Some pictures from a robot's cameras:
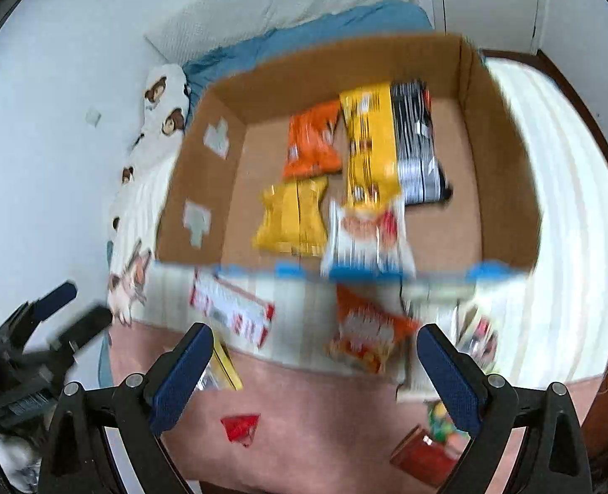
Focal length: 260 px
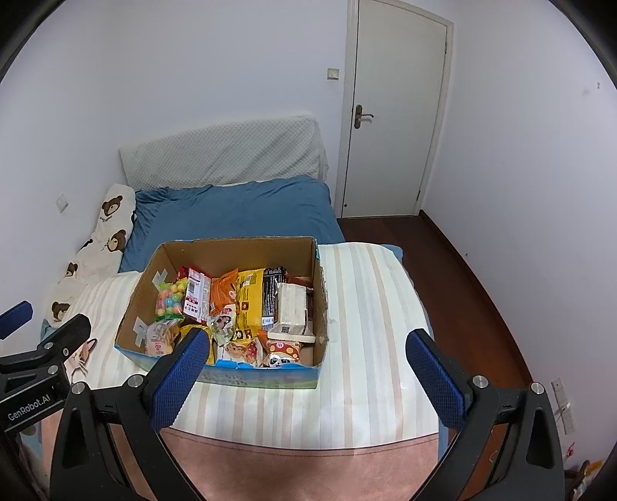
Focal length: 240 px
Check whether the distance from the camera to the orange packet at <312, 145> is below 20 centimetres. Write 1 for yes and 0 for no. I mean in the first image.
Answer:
0
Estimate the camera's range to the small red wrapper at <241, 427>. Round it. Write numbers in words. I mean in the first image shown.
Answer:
Thirty-seven centimetres.
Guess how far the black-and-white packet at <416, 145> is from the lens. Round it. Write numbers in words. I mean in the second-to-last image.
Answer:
Twenty-eight centimetres.
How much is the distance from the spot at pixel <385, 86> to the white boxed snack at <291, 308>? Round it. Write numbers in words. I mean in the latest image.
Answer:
One hundred sixty-three centimetres.
